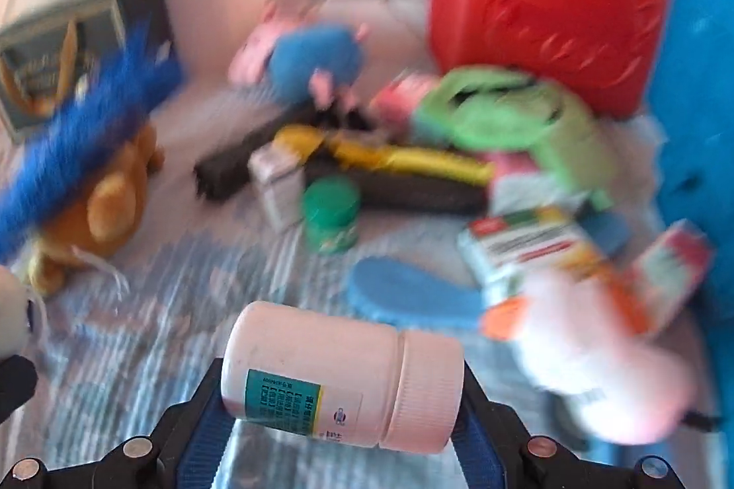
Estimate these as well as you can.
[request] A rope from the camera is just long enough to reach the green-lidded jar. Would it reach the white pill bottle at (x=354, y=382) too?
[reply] yes
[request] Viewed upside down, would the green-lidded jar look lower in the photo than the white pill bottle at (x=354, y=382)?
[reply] yes
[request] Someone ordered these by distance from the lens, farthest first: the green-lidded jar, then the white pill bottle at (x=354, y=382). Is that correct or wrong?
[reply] correct
